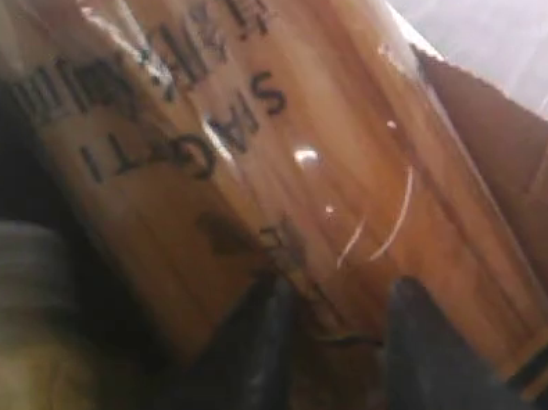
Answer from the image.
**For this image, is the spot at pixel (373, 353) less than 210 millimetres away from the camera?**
Yes.

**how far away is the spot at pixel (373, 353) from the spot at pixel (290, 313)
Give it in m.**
Around 0.023 metres, point to point.

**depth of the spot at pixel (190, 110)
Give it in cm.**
11.2 centimetres, roughly.

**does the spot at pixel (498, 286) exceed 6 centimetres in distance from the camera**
Yes.

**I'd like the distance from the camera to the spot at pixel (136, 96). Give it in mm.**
That's 113 millimetres.

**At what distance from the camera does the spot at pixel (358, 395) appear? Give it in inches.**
It's about 4.9 inches away.

